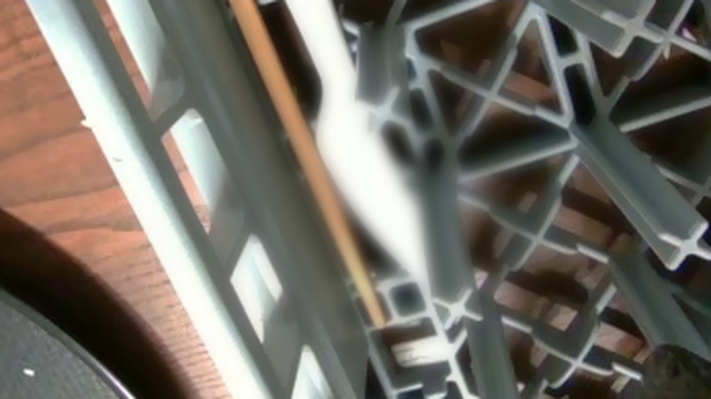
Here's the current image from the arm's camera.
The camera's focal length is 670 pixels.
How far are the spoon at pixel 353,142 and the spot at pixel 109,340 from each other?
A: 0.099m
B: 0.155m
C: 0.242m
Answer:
B
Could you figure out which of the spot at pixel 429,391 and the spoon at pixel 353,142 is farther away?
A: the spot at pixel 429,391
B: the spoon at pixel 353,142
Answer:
A
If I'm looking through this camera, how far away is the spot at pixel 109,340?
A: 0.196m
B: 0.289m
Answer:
B
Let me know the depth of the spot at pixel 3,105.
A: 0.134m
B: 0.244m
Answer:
B
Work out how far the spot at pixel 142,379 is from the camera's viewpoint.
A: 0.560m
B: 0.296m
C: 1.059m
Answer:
B
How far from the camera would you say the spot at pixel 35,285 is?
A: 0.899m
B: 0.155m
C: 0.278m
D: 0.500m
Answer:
C
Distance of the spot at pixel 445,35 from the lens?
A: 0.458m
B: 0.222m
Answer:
B
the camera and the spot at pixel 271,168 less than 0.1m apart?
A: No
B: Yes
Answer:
A
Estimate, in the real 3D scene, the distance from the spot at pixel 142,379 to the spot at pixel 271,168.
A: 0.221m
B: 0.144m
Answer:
B
